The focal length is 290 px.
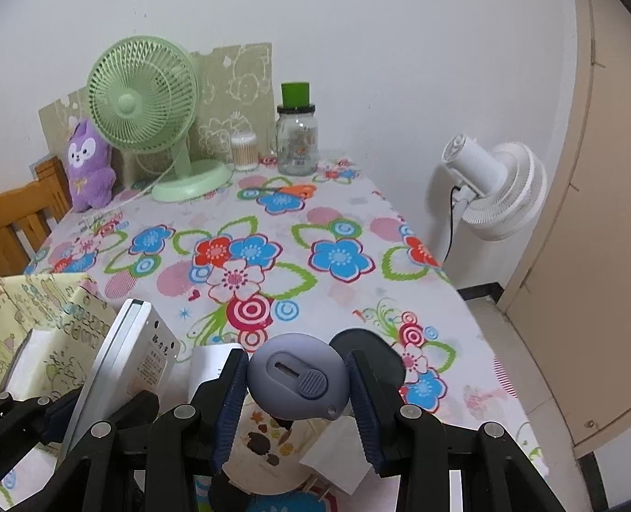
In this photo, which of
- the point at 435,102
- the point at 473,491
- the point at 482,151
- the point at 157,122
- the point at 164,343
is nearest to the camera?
the point at 473,491

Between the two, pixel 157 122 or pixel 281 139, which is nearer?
pixel 157 122

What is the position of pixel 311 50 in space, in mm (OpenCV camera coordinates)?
(-1, -462, 522)

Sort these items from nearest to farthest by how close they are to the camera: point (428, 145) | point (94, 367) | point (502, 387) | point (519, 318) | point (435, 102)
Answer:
1. point (94, 367)
2. point (502, 387)
3. point (435, 102)
4. point (428, 145)
5. point (519, 318)

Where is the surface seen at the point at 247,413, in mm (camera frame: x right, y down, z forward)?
(-48, 113, 179)

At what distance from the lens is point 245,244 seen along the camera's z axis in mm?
382

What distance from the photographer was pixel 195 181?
51.0 centimetres

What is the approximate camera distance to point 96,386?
0.298 ft

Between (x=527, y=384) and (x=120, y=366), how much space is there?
140.3 cm

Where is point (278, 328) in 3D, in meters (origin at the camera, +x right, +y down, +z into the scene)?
(-0.036, 0.071, 0.273)

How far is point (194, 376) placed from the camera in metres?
0.202

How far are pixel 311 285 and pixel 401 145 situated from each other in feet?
1.849

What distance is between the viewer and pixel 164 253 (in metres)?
0.367

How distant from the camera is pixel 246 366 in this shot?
111 mm

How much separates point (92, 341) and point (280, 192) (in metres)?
0.393

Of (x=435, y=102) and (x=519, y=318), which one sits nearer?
(x=435, y=102)

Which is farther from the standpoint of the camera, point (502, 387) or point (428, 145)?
point (428, 145)

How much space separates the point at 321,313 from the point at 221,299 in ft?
0.362

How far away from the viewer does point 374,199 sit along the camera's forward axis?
0.486 metres

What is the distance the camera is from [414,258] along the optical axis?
362 millimetres

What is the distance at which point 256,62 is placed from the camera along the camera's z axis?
51.6 cm

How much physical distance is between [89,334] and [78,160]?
0.508 meters

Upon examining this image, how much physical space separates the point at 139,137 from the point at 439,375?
52.5cm
